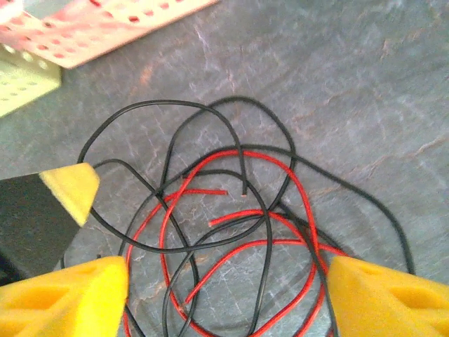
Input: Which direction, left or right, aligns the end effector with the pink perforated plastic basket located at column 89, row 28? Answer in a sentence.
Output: The lateral correction needed for the pink perforated plastic basket located at column 89, row 28 is to the left.
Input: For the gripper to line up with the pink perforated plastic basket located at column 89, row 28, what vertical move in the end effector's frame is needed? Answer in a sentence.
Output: In the gripper frame, the vertical correction needed to align with the pink perforated plastic basket located at column 89, row 28 is 77 mm up.
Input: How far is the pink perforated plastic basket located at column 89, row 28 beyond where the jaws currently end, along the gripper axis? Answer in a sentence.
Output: Along where the gripper points, the separation between its tips and the pink perforated plastic basket located at column 89, row 28 is 188 mm.
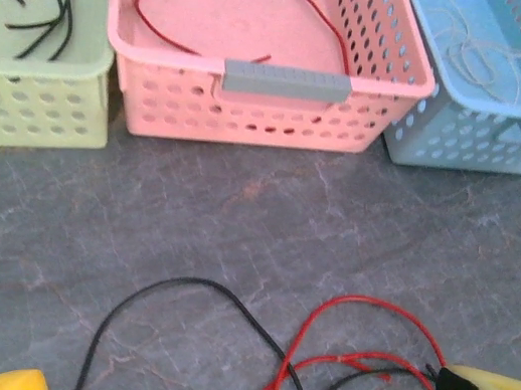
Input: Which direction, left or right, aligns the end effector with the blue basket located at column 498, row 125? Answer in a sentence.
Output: The lateral correction needed for the blue basket located at column 498, row 125 is to the right.
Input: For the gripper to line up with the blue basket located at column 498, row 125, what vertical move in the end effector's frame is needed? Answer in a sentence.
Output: In the gripper frame, the vertical correction needed to align with the blue basket located at column 498, row 125 is 25 mm up.
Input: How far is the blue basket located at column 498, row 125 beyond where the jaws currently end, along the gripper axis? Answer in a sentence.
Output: Along where the gripper points, the separation between its tips and the blue basket located at column 498, row 125 is 222 mm.
